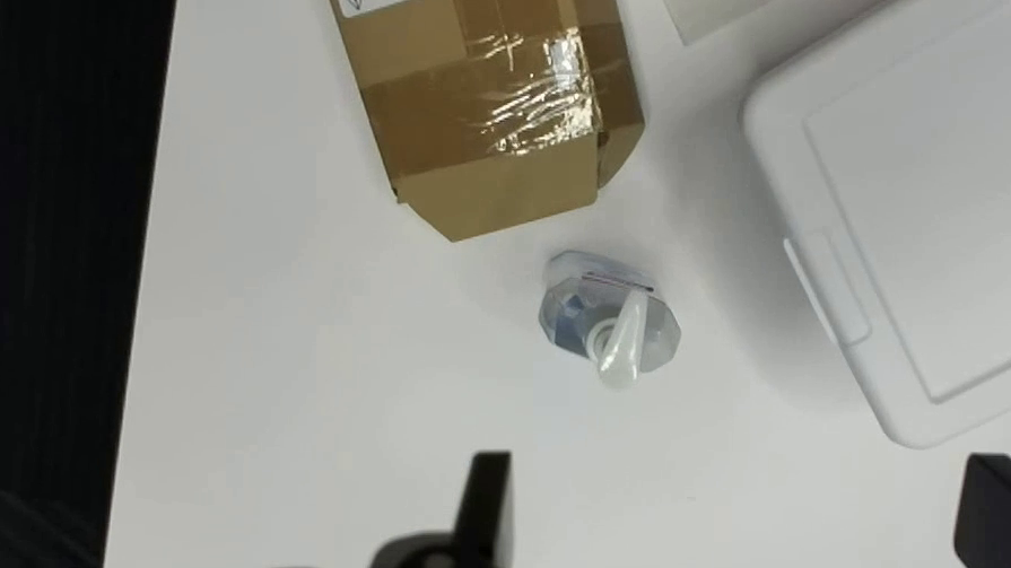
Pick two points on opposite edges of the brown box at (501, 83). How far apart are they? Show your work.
Physical size ≈ 14.2 cm
Endpoints: (368, 117), (628, 52)
Size in pixels = sqrt((628 - 368)^2 + (117 - 52)^2) = 268 px
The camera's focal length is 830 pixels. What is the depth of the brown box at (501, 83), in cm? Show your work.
Distance = focal length * physical size / size in pixels = 830 * 14.2 / 268 = 44.0 cm
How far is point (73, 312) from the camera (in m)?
1.289
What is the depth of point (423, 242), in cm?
50.3
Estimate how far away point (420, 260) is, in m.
0.506
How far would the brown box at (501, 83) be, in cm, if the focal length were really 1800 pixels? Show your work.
Distance = focal length * physical size / size in pixels = 1800 * 14.2 / 268 = 95.4 cm
